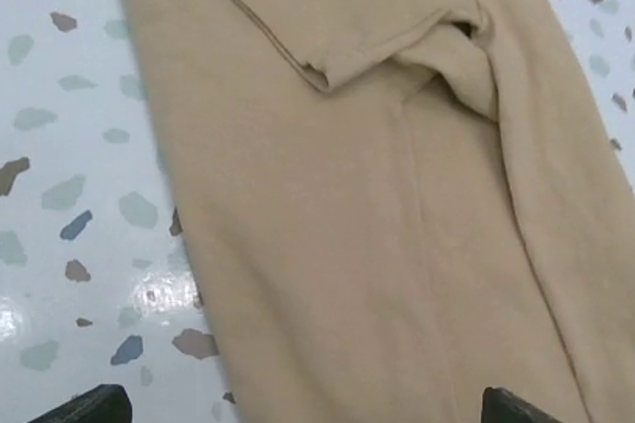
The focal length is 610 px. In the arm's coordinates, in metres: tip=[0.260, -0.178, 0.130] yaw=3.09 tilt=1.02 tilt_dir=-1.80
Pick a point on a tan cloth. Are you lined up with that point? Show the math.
Tan cloth: pixel (411, 220)
Going straight down, the gripper lands at: (236, 399)
Error right in the image ≈ 0.083 m
Error up in the image ≈ 0.086 m
Image right, in the arm's axes = (cos(yaw), sin(yaw)) = (cos(3.09), sin(3.09)) = (-0.999, 0.052)
Image up, in the arm's axes = (-sin(yaw), cos(yaw)) = (-0.052, -0.999)
Move = error right * image right + error up * image up = 0.083 * (-0.999, 0.052) + 0.086 * (-0.052, -0.999) = (-0.087, -0.082) m
Target = tip + move = (0.260, -0.178) + (-0.087, -0.082) = (0.173, -0.260) m
Distance to move = sqrt((-0.087)^2 + (-0.082)^2) = 0.120 m
Lined up (within 0.02 m)? 0.120 >= 0.02, so no
